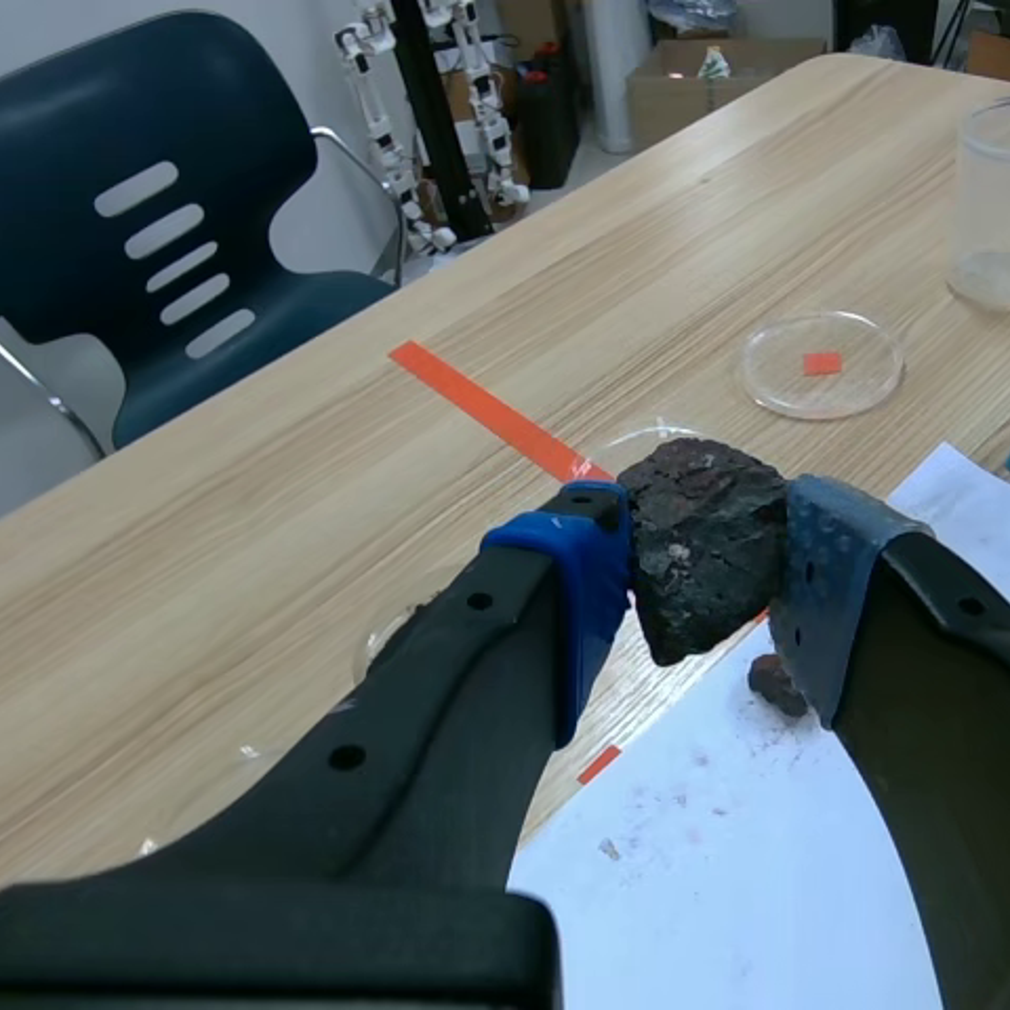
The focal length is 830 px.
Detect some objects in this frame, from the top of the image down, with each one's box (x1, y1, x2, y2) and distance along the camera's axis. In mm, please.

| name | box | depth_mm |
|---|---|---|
| cardboard box | [627, 40, 825, 149] | 2055 |
| clear petri dish | [741, 311, 905, 419] | 467 |
| orange tape strip | [389, 341, 612, 482] | 461 |
| orange tape strip | [804, 351, 844, 377] | 469 |
| clear petri dish | [585, 417, 709, 478] | 445 |
| clear petri dish | [137, 745, 288, 856] | 346 |

